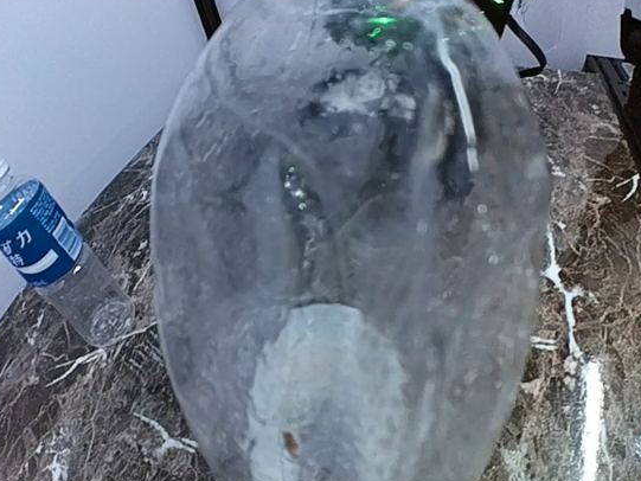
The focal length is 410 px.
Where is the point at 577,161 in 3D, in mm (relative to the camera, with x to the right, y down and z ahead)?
(280, -84, 377)

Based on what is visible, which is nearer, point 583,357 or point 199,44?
point 583,357

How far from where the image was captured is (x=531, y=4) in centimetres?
53.3

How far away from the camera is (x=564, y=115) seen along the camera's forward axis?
0.440 m

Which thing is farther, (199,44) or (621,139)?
(199,44)

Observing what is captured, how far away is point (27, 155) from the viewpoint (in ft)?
1.504

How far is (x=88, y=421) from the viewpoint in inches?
11.46

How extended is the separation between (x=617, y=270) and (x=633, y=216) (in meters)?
0.076

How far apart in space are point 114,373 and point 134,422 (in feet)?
0.189

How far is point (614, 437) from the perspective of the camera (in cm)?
19.6

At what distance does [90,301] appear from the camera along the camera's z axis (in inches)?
12.36

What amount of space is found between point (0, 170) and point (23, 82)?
0.311m

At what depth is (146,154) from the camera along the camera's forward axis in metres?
0.598

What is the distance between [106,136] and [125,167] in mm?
64

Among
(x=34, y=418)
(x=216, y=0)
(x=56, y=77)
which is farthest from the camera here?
(x=216, y=0)

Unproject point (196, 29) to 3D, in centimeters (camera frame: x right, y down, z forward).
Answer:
(-25.6, -43.2, 73.1)

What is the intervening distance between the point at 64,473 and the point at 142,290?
0.198 metres

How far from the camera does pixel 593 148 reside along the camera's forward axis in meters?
0.387

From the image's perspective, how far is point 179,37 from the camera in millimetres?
694

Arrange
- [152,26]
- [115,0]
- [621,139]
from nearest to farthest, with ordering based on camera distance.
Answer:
[621,139] < [115,0] < [152,26]

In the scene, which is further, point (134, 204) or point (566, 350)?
point (134, 204)

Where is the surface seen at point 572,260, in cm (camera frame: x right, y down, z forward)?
(21.3, 1.8, 29.9)

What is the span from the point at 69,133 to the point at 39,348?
0.329 m
